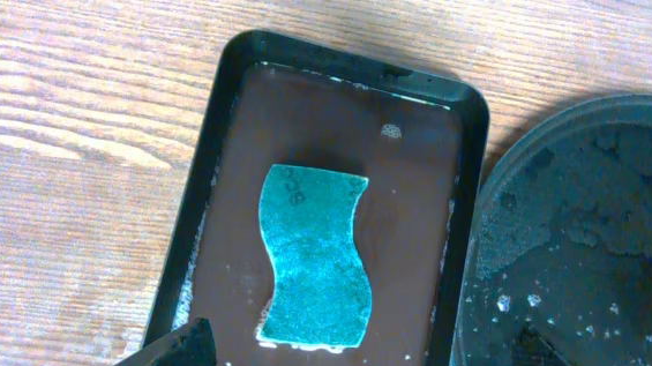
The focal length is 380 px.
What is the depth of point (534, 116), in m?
0.313
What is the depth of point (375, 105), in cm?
28.8
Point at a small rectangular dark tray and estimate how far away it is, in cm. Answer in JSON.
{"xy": [237, 139], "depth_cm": 26.9}
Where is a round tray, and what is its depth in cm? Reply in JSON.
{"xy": [593, 208], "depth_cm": 30.1}
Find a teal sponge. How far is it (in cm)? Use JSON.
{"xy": [317, 256], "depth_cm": 24.6}
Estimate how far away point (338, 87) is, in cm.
28.5
